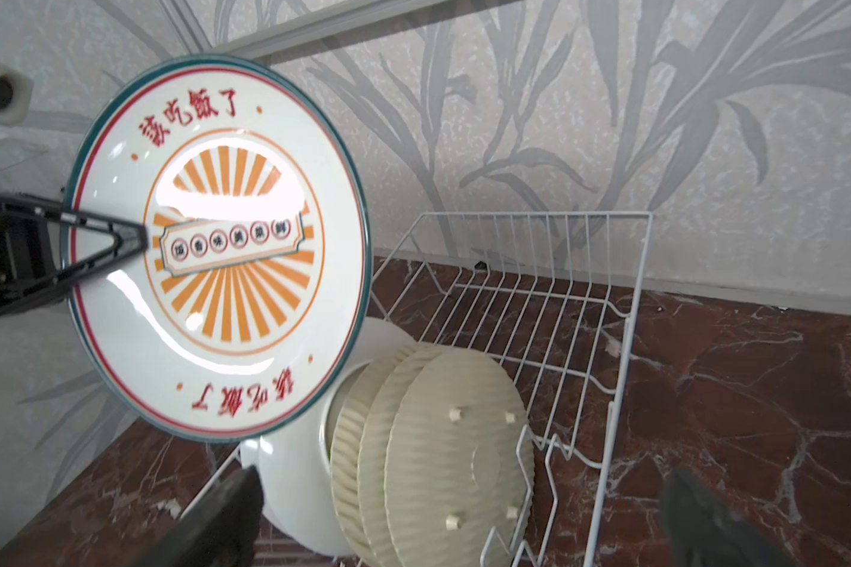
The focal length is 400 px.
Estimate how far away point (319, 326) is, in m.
0.212
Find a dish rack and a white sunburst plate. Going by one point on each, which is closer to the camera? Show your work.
Dish rack: at (515, 293), depth ~ 61.2 cm
White sunburst plate: at (217, 327), depth ~ 24.3 cm
Compare the depths: 24.3 < 61.2
Closer: white sunburst plate
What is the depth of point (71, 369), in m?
0.641
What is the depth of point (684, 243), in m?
0.528
